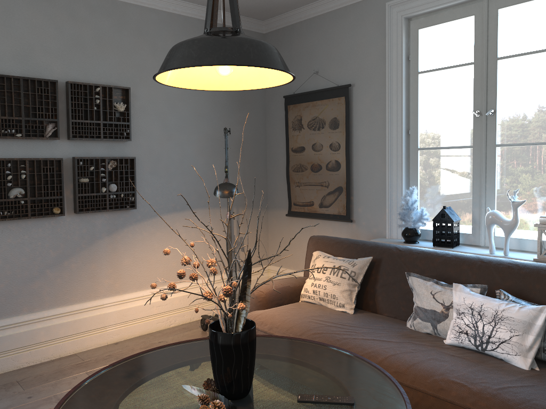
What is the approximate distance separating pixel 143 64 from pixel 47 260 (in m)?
1.68

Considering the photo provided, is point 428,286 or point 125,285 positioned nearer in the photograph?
point 428,286

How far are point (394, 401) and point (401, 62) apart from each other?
8.41 feet

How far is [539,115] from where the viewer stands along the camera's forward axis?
9.49 ft

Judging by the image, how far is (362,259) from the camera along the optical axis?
9.93 feet

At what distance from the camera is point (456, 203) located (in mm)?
3322

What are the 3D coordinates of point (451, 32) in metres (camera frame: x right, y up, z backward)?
(1.24, 1.17, -3.27)

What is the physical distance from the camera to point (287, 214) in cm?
449

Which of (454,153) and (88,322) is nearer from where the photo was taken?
(454,153)

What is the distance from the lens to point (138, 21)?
3.76 meters

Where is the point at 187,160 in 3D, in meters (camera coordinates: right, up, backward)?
(-0.74, 0.36, -4.11)

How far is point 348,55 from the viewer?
3.88 meters

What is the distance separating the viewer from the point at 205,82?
1.90m

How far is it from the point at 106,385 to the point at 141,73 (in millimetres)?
2624

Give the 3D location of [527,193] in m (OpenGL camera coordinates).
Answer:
(1.60, 0.05, -2.97)

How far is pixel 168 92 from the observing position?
3.96 meters

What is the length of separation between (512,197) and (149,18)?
9.85 feet

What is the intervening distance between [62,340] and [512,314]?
295cm

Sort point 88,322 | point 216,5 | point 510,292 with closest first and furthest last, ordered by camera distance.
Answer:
point 216,5 < point 510,292 < point 88,322

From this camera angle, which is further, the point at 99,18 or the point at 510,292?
the point at 99,18

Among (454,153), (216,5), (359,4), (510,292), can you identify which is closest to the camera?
(216,5)

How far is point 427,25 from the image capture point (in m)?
3.39

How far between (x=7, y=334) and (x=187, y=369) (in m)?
1.85
